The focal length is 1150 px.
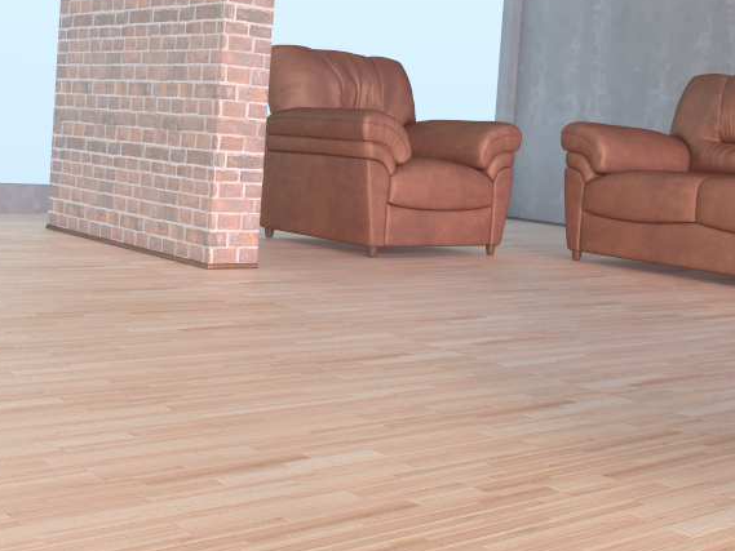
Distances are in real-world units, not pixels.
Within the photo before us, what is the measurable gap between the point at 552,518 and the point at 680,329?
1.92 metres

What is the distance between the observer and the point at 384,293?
3786 millimetres

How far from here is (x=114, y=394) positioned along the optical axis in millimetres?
2195

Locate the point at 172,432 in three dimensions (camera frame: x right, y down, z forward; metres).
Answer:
(-0.32, 0.26, 1.95)

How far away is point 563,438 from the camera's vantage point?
6.70 ft

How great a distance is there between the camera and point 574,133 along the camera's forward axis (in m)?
5.25

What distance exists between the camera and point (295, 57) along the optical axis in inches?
211

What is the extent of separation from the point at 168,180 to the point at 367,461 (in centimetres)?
271

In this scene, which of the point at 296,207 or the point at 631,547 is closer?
the point at 631,547

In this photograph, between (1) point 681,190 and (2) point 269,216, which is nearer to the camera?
(1) point 681,190

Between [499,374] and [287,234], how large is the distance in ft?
10.7

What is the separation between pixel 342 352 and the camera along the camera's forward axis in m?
2.72

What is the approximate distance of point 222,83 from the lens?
406 cm

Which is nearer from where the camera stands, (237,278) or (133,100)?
(237,278)

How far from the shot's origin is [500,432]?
206 centimetres

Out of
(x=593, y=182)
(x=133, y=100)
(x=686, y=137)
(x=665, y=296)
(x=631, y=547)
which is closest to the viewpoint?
(x=631, y=547)

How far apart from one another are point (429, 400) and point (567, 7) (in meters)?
5.82

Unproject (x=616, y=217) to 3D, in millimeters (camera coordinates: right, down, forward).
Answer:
(1119, -259, 5071)

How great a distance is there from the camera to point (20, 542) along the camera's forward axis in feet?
4.69

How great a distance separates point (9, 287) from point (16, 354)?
3.24ft

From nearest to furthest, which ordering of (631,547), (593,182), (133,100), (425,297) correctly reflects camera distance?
1. (631,547)
2. (425,297)
3. (133,100)
4. (593,182)

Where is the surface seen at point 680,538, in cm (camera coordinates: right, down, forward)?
(42, 35, 154)

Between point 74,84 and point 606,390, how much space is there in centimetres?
328
